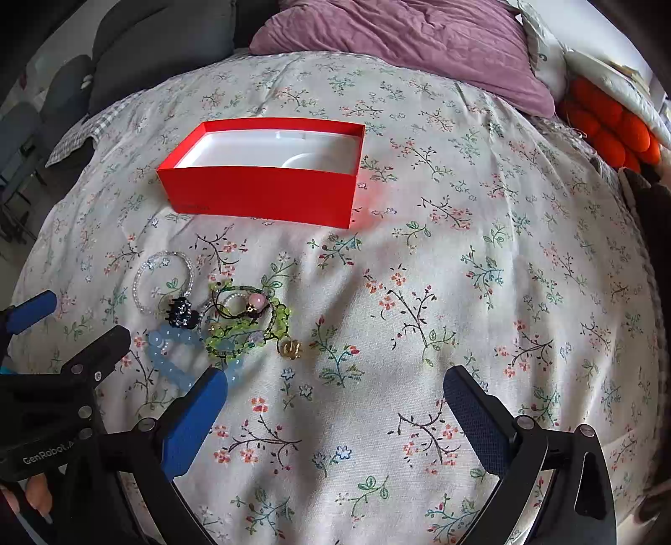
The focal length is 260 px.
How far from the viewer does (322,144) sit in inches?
8.45

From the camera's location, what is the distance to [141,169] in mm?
252

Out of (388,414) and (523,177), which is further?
(523,177)

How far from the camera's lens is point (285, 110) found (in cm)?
29.8

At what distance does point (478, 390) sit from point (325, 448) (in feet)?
0.318

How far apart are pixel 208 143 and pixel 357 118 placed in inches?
7.84

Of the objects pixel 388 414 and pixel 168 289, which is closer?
pixel 388 414

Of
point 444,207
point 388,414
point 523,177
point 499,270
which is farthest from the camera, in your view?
point 523,177

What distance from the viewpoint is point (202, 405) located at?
7.9 centimetres

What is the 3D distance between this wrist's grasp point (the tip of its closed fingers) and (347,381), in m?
0.034

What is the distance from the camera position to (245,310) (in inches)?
7.11

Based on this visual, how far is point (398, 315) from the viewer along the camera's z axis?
0.179m

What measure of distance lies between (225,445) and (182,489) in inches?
2.09

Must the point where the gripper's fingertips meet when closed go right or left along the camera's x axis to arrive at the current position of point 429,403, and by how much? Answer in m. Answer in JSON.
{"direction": "right", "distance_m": 0.059}

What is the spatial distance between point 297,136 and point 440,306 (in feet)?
0.674

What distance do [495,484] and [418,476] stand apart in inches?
2.53

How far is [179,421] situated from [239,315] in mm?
119

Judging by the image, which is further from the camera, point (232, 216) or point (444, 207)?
point (444, 207)

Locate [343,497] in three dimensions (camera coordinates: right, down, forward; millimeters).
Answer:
(4, 122, 121)

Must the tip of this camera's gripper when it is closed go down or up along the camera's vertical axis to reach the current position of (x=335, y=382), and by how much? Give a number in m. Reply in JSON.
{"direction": "down", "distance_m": 0.019}

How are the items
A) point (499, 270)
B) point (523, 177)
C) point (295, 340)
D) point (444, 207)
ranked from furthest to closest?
point (523, 177), point (444, 207), point (499, 270), point (295, 340)

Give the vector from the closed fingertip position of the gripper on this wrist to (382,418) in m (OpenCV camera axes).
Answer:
(0.026, 0.039, 0.015)

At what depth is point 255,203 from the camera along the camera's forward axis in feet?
0.657

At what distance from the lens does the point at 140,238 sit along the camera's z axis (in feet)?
0.656

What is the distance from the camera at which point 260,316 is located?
17.9 cm

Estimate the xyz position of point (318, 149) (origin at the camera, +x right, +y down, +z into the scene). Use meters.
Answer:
(-0.017, -0.136, 0.213)

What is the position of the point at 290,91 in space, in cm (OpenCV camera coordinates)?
(-7.2, -31.7, 30.5)
